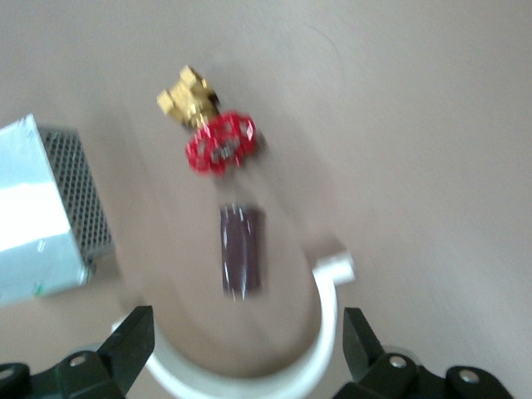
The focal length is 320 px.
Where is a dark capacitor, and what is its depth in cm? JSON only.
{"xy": [242, 250], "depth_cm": 22.5}
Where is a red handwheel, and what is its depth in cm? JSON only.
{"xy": [212, 141], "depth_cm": 20.1}
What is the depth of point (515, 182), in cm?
20.4
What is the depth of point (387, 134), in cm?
21.7
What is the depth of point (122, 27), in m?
0.252
